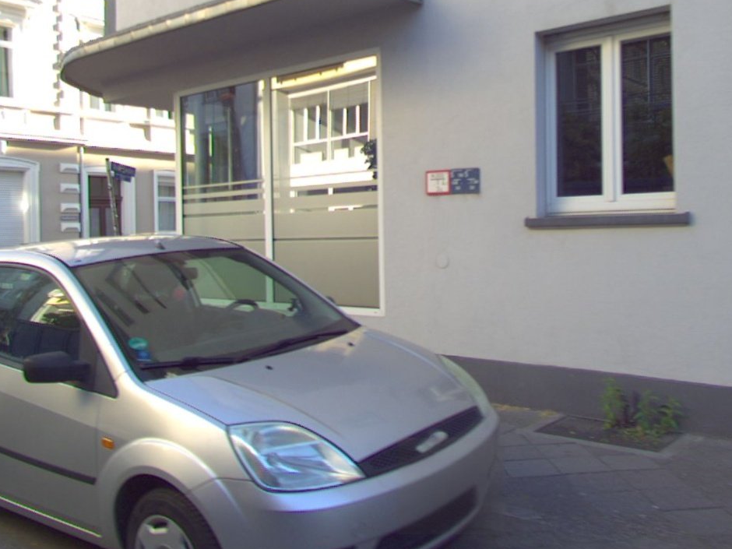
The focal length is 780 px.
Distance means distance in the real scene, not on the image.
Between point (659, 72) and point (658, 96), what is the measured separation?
0.96 ft

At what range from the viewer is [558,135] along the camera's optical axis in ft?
19.7

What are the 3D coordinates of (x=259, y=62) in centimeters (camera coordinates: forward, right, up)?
(795, -107, 213)

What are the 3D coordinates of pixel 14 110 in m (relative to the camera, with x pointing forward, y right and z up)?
(20.99, -9.38, 4.29)

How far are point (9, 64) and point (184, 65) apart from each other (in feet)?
50.1

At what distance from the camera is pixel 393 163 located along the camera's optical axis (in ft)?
22.3

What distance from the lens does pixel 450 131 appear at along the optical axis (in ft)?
20.9

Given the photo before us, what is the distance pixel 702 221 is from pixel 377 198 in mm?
2934

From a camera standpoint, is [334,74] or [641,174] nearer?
[641,174]

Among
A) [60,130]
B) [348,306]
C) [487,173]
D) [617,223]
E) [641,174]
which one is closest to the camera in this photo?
[348,306]

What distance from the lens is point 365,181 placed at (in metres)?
7.18

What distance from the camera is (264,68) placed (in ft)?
25.9

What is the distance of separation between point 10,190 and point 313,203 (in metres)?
16.5

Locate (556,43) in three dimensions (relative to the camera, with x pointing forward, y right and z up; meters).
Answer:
(5.96, 1.51, 1.76)

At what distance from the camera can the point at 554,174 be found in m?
6.01

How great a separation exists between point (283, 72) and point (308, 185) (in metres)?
1.15

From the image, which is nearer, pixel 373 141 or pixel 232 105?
pixel 373 141

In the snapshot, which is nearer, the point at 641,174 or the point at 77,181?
the point at 641,174

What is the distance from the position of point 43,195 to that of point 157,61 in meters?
14.3

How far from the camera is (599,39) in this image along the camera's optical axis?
5.78 meters

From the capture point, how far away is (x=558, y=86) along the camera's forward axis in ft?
19.7

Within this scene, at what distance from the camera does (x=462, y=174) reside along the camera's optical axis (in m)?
6.32

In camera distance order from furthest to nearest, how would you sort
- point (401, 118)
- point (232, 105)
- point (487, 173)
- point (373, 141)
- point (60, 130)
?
point (60, 130) → point (232, 105) → point (373, 141) → point (401, 118) → point (487, 173)
